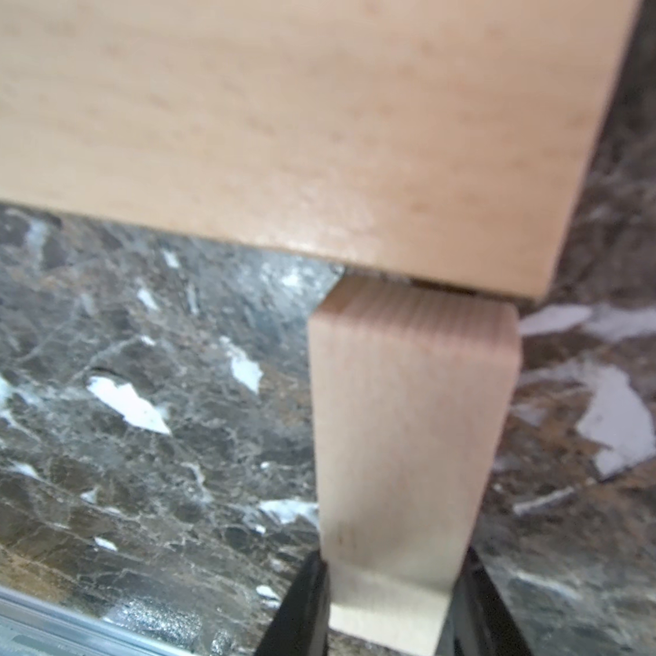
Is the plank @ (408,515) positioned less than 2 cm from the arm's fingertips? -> No
